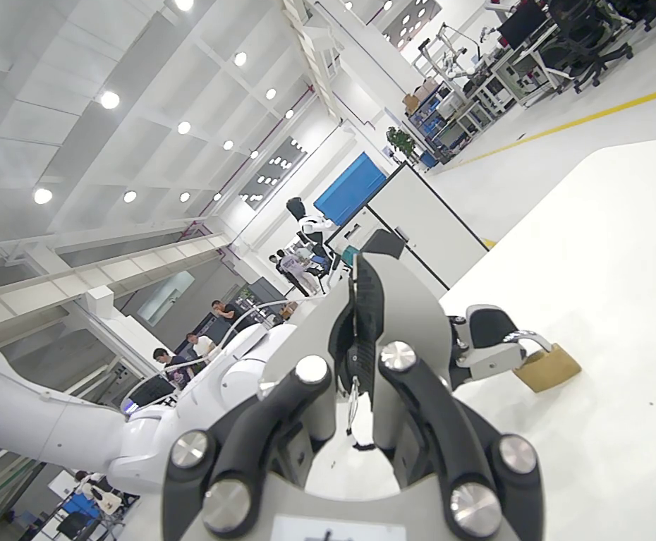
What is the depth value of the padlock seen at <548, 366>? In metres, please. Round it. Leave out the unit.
0.3
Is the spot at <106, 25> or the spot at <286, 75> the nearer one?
spot at <106, 25>
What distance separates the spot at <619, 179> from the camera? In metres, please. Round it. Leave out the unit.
0.4
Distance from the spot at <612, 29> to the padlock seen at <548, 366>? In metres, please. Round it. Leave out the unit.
4.8
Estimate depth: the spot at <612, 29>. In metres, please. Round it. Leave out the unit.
3.2
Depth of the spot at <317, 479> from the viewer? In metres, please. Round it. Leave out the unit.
0.5
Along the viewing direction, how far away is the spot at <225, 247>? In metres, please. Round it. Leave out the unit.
6.1
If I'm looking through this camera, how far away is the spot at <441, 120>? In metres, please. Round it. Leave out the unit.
5.5
